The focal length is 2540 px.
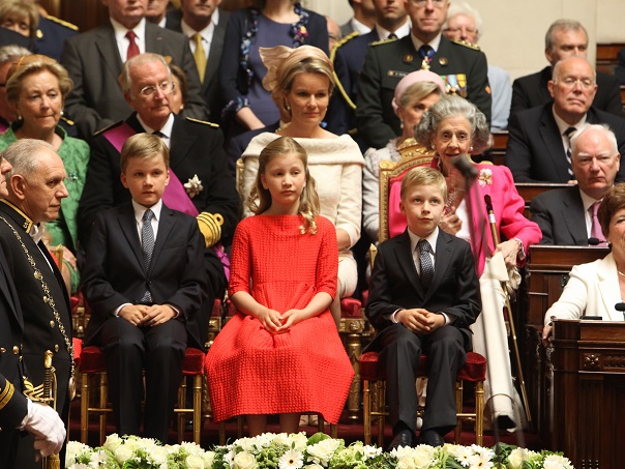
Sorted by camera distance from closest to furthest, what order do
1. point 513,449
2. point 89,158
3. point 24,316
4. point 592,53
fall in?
point 24,316 → point 513,449 → point 89,158 → point 592,53

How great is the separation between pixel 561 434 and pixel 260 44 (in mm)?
4838

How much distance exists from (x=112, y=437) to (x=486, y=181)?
3.27 m

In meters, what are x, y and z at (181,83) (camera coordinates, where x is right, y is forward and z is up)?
(-0.69, 13.34, 0.79)

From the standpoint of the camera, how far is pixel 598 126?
12.6 metres

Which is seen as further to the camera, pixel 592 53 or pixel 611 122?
pixel 592 53

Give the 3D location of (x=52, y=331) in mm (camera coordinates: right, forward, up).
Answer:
(-824, 8029, -308)

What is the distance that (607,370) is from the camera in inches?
390

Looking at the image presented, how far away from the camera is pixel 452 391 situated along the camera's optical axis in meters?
10.3

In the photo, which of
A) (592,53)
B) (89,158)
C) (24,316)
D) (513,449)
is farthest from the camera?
(592,53)

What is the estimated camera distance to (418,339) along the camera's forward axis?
10498mm

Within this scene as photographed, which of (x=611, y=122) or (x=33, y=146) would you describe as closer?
(x=33, y=146)

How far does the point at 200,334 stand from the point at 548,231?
215 centimetres

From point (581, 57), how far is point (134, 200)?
4911mm

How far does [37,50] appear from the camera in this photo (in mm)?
14279

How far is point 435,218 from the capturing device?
36.3 feet

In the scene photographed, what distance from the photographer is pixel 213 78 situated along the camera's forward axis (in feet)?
49.4

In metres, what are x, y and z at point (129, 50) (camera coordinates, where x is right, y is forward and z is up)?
(-1.01, 14.06, 1.02)

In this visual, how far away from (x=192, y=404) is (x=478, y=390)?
134 cm

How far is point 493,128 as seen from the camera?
16172mm

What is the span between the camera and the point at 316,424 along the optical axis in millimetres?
11587

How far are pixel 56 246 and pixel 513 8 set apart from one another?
310 inches

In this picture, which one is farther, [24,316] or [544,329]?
[544,329]
